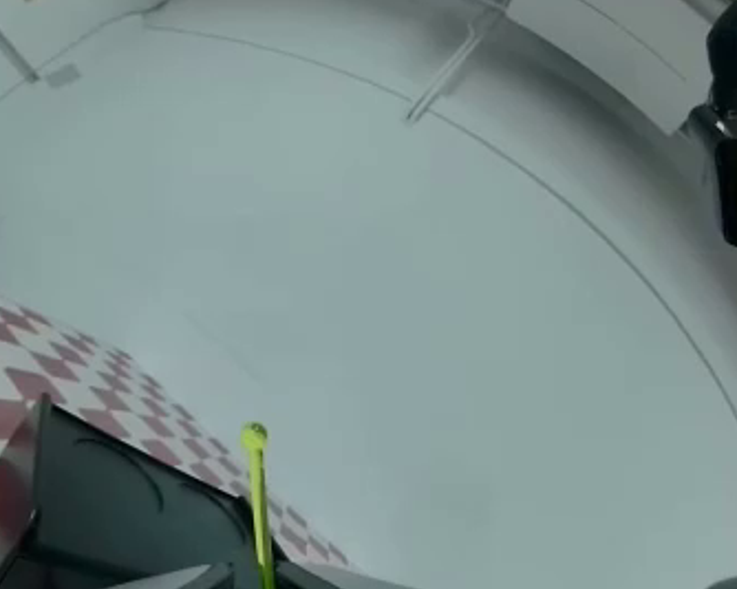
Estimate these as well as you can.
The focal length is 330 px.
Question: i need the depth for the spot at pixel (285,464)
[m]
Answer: Close to 0.766 meters.

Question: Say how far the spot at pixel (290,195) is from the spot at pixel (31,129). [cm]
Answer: I get 152.4 centimeters.

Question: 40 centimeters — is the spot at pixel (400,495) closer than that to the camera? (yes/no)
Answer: no

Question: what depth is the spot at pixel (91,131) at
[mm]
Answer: It's 1173 millimeters away.

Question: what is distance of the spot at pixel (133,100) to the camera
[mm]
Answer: I'd estimate 1263 millimeters.

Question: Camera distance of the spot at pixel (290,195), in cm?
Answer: 109.7 centimeters.

